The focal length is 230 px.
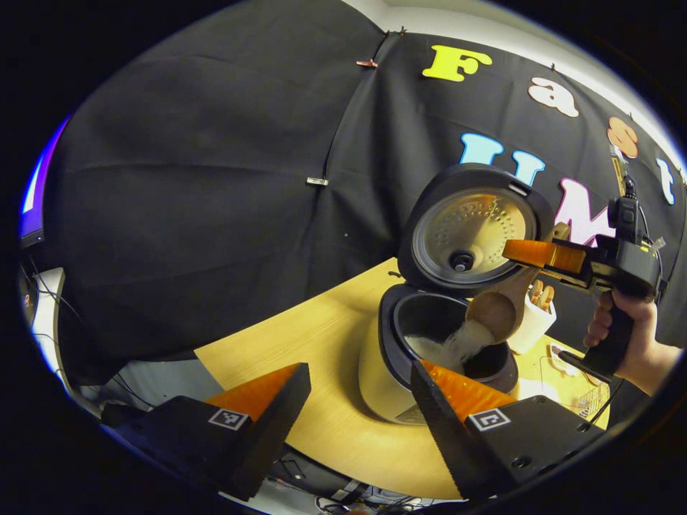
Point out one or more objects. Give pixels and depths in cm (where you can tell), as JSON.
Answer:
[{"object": "rice cooker", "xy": [403, 343], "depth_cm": 24.2}, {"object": "wooden spoon", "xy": [494, 313]}]

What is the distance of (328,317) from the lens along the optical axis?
0.452m

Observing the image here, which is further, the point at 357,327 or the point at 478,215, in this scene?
the point at 357,327

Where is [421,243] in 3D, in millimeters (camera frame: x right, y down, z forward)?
(119, -25, 337)

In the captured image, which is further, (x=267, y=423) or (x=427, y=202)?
(x=427, y=202)

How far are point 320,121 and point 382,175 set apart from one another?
35.5cm

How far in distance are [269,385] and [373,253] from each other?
855 millimetres

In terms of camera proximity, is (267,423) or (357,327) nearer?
(267,423)

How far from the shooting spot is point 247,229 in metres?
0.730

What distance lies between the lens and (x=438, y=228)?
1.048ft

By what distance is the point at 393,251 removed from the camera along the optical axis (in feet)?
2.906

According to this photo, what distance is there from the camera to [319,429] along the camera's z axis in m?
0.223

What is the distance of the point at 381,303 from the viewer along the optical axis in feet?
1.047

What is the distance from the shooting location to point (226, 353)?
0.296m

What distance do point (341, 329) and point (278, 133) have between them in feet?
2.282

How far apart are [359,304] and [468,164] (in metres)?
0.405

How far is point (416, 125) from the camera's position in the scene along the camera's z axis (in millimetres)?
740

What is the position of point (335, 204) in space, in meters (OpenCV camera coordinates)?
(-0.037, -0.251, 0.940)
